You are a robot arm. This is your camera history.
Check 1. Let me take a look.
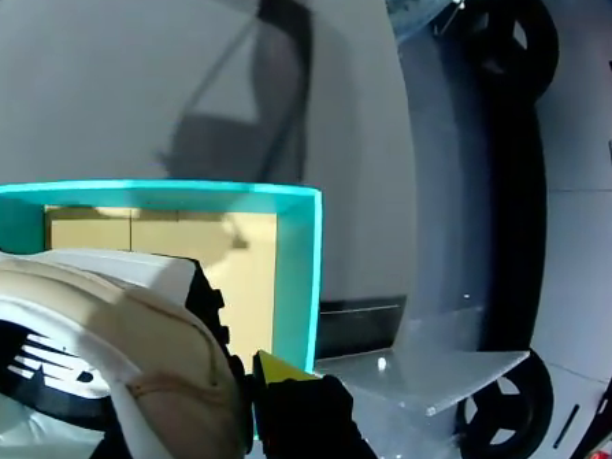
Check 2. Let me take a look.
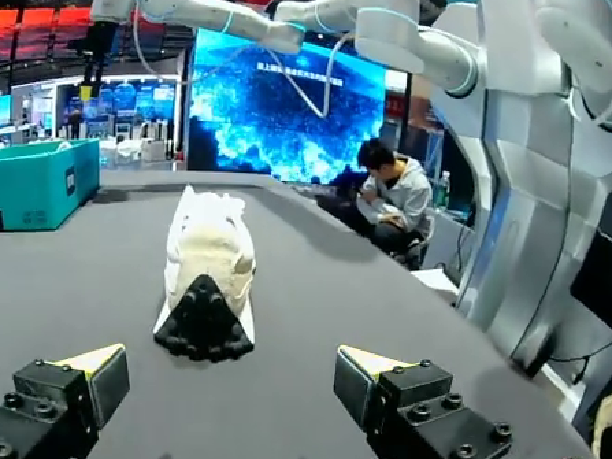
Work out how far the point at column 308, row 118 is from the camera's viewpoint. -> The depth is 98.2 inches.
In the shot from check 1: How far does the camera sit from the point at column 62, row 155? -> About 12.1 inches.
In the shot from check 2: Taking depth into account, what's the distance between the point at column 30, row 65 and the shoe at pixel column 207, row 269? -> 236.6 inches or so.
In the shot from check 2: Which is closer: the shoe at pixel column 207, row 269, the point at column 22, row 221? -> That's the shoe at pixel column 207, row 269.
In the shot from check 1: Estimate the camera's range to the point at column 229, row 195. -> Approximately 11.9 inches.
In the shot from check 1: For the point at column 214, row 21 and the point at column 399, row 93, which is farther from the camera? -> The point at column 399, row 93 is the farther one.
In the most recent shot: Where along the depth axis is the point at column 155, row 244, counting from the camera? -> Roughly 16.0 inches from the viewpoint.
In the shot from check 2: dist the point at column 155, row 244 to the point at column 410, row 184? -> Somewhere around 62.6 inches.
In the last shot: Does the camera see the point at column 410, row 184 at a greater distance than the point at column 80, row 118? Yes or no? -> no
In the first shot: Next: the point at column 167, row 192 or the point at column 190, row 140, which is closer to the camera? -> That would be the point at column 167, row 192.
